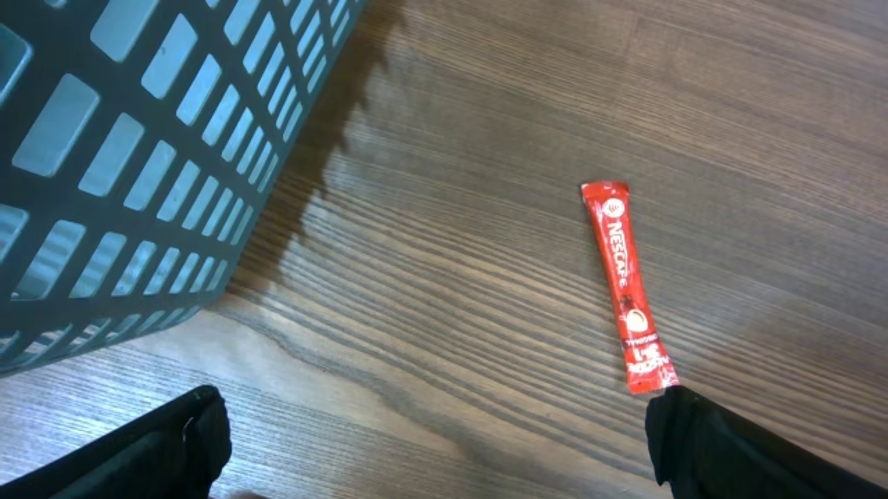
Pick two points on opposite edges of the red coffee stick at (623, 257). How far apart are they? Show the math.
Physical size ~ 15.2 cm
Edge pixels: (605, 182), (654, 388)
Apparent size = sqrt((654 - 605)**2 + (388 - 182)**2) = 212 px
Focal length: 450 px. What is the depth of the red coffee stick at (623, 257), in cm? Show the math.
Distance = focal length * physical size / apparent size = 450 * 15.2 / 212 = 32.3 cm
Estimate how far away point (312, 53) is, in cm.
27.0
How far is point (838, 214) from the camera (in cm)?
34.9
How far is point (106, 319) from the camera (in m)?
0.187
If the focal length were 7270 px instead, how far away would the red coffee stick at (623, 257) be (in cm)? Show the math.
Distance = focal length * physical size / apparent size = 7270 * 15.2 / 212 = 521.2 cm
